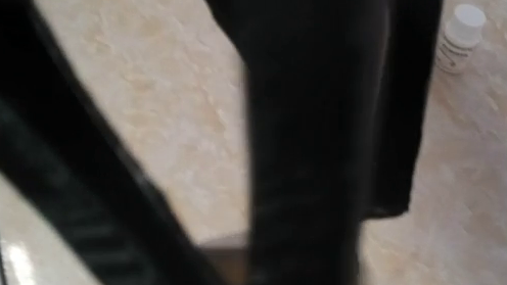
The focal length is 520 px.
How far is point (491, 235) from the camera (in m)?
0.374
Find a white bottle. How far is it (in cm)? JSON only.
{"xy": [461, 36], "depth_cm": 42.7}
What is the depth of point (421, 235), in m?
0.372
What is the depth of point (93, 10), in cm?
48.5
